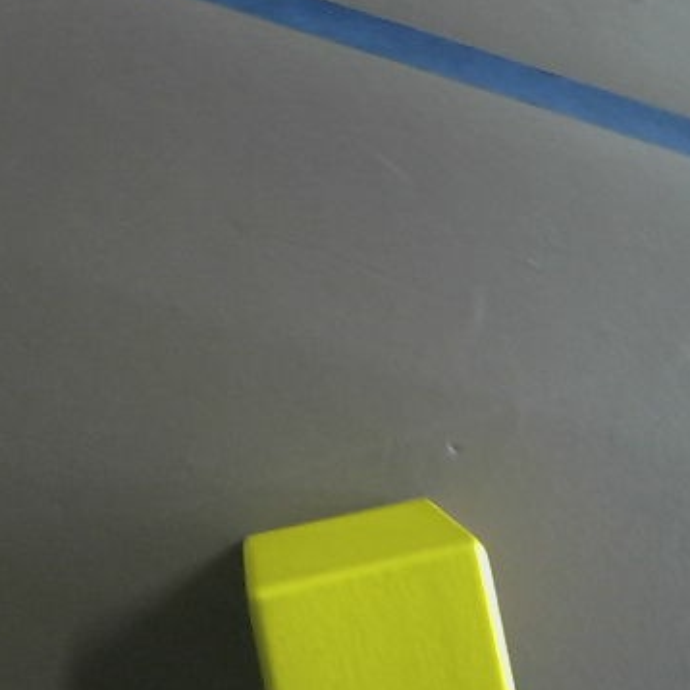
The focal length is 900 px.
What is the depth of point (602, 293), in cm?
23.6
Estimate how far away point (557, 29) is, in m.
0.236
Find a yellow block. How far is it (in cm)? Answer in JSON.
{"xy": [372, 602], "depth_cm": 18.0}
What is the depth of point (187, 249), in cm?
22.5
